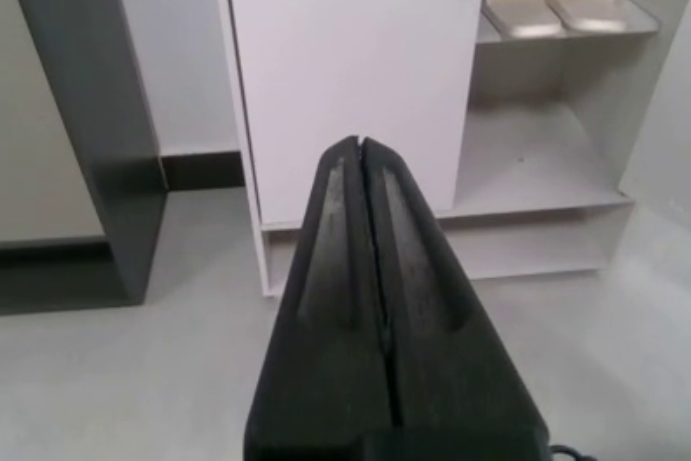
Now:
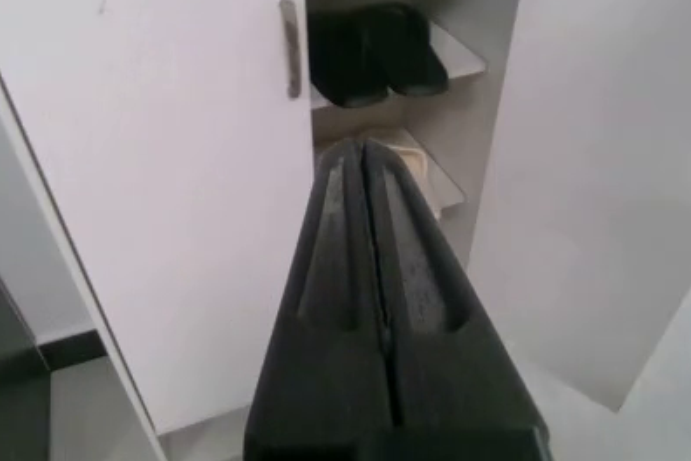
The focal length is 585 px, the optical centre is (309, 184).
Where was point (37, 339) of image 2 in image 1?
[161, 150]
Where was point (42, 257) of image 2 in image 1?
[183, 57]
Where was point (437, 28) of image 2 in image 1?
out of view
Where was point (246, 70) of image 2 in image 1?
out of view
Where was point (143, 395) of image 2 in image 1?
[261, 173]
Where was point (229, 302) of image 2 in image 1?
[372, 69]
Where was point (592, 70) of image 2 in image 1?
out of view
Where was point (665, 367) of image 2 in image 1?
out of view
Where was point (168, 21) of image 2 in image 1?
out of view
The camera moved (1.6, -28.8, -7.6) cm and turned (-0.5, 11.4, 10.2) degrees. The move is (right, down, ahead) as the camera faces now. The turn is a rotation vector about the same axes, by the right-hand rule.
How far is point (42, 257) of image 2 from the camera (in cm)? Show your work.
Match in image 1: (183, 57)
Lens distortion: small
With the camera's turn undone = (183, 57) rotated by (0.5, -11.4, -10.2) degrees = (31, 79)
Disparity in y = 79 - 257 = -178 px
Pixels from centre = 79 - 184 = -105 px
Depth = (focal length · move down - pixels from centre · move ahead) / disparity = (585 · (-28.8) - (-105) · (-7.6)) / (-178) = (-16848 - 798) / (-178) = -17646 / (-178) = 99.1 cm
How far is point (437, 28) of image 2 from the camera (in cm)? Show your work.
Match in image 1: out of view, so can't triangulate
Depth by eye ≈ 81.1 cm
